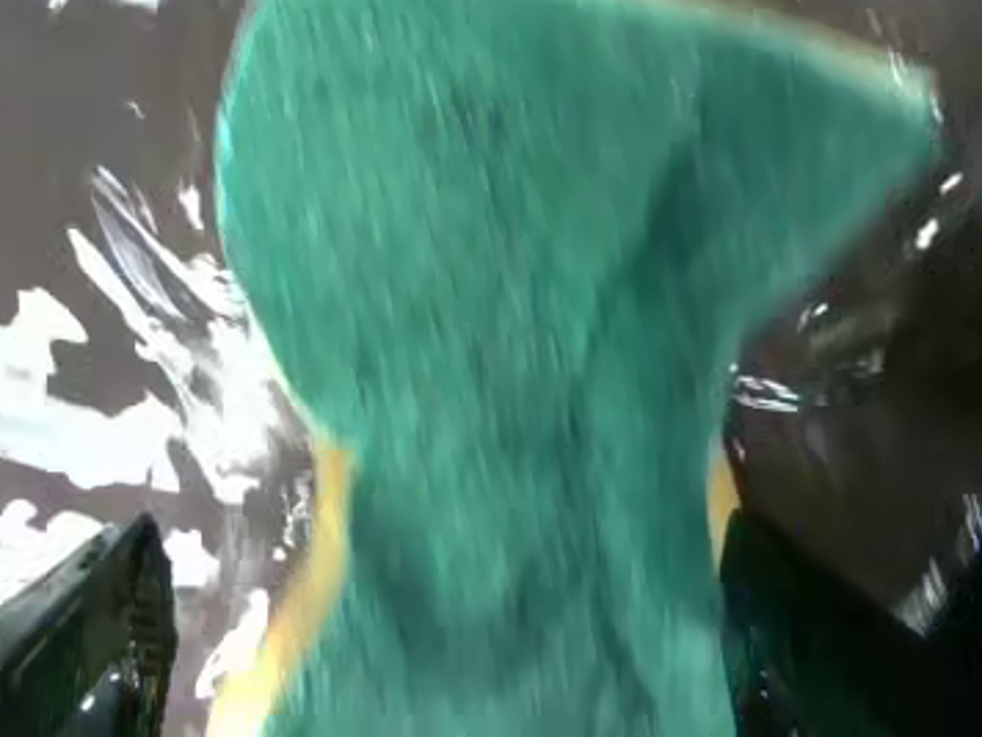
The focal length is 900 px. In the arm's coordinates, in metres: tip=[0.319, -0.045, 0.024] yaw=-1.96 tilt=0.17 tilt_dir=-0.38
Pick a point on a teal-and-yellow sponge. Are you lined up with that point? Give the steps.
Teal-and-yellow sponge: at (528, 269)
Spot straight below the gripper: (437, 559)
Gap right in the picture: about 0.009 m
Gap up in the picture: about 0.032 m
Picture right, in the arm's axes = (cos(yaw), sin(yaw)) = (cos(-1.96), sin(-1.96)) = (-0.379, -0.925)
Picture up, in the arm's axes = (-sin(yaw), cos(yaw)) = (0.925, -0.379)
Move = gap right * picture right + gap up * picture up = 0.009 * (-0.379, -0.925) + 0.032 * (0.925, -0.379) = (0.026, -0.020) m
Goal = tip + move = (0.319, -0.045) + (0.026, -0.020) = (0.345, -0.065) m
Length of the move = sqrt(0.026^2 + (-0.020)^2) = 0.033 m
Lined up (within 0.02 m)? 0.033 >= 0.02, so no
